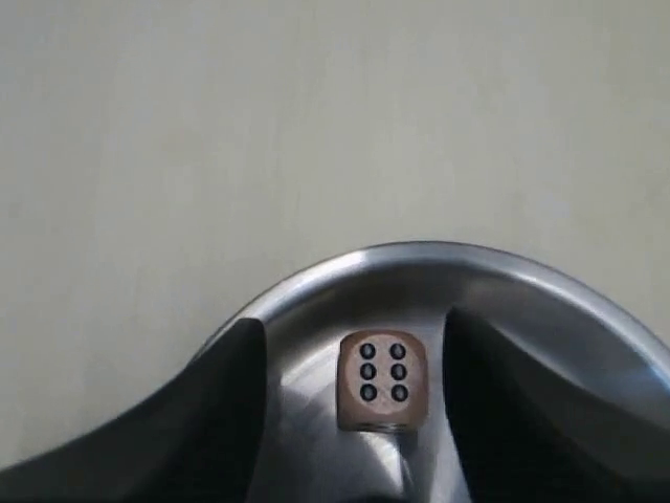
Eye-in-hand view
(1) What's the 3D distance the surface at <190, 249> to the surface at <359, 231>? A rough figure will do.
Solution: 7 cm
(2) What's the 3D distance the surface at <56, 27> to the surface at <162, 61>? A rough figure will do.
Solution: 6 cm
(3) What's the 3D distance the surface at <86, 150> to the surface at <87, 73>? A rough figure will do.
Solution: 4 cm
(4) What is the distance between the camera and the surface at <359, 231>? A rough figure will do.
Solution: 22 cm
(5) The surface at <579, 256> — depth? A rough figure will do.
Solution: 22 cm
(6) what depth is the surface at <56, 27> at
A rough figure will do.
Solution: 26 cm
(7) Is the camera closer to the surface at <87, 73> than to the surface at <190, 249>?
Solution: no
